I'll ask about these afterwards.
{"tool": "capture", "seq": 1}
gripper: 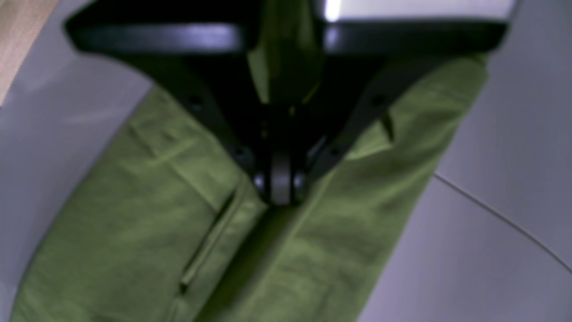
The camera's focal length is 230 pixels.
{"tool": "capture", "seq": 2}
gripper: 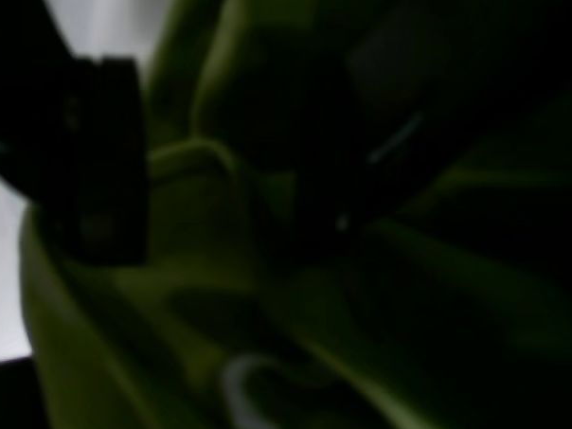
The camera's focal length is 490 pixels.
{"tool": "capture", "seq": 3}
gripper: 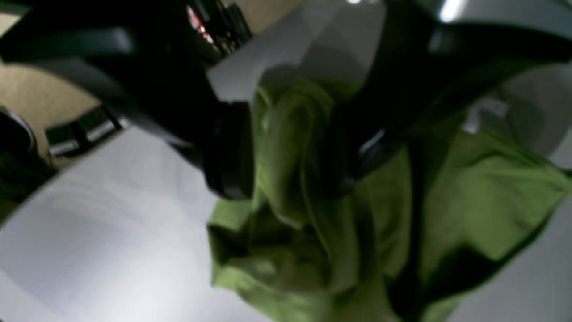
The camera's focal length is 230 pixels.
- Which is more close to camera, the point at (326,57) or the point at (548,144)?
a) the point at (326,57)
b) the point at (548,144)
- a
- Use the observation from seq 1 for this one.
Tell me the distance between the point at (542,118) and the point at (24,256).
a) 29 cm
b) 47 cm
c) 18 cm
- a
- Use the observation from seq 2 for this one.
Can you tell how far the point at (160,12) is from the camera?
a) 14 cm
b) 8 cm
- a
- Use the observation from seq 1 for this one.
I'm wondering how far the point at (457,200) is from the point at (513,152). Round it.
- 4 cm
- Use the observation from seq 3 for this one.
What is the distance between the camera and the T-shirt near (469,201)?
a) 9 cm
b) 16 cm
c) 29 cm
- b
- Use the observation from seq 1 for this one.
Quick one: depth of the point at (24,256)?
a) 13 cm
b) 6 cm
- a
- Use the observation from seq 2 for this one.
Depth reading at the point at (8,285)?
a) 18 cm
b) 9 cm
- a
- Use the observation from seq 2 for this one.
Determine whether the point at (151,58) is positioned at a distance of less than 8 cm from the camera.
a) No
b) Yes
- a
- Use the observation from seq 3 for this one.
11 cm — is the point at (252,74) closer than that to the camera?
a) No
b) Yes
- a
